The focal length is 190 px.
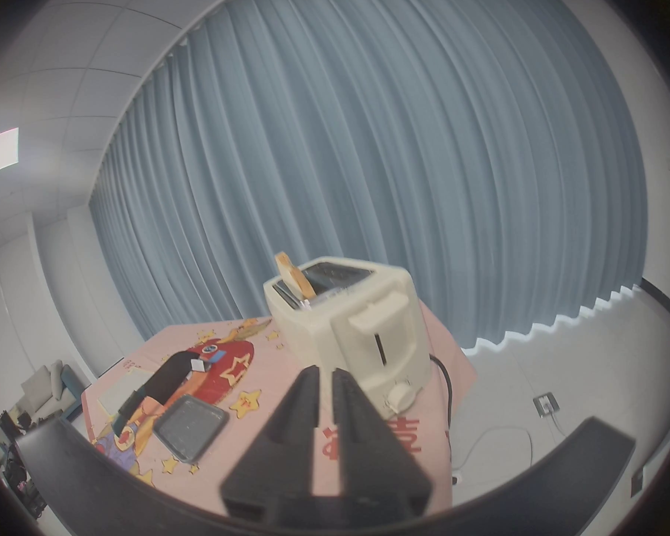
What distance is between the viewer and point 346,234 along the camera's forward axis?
0.906 m

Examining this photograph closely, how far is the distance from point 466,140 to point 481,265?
1.924 ft

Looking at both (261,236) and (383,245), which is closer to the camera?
(383,245)

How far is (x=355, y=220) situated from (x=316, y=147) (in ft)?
1.282

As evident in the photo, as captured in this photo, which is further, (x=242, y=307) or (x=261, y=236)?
(x=242, y=307)

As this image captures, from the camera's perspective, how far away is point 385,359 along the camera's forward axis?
170 mm

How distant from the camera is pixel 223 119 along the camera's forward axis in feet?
2.653

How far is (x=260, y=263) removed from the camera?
112.7cm

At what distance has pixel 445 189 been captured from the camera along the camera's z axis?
73.5cm

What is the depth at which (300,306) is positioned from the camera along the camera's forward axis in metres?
0.178

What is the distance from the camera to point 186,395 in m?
0.273

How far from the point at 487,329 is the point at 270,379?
1.217 metres

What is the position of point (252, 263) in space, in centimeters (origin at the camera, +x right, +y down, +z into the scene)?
(-50.2, -2.9, 111.1)

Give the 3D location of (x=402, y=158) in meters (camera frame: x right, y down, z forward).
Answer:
(0.288, -0.463, 0.730)

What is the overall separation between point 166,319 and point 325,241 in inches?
85.40

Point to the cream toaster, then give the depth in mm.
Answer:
(358, 327), 136 mm

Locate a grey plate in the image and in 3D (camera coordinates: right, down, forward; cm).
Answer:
[190,426], at (-23.7, 26.3, 20.9)

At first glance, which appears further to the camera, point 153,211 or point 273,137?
point 153,211

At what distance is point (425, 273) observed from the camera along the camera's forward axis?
0.898m
